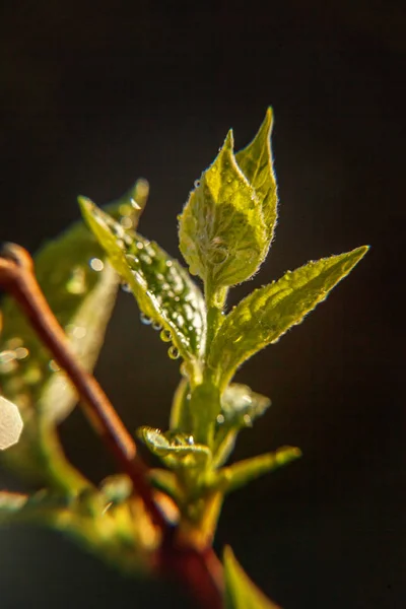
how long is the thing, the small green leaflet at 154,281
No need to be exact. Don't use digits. Two centimetres.
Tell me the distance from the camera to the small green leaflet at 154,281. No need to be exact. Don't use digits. Eleven centimetres.
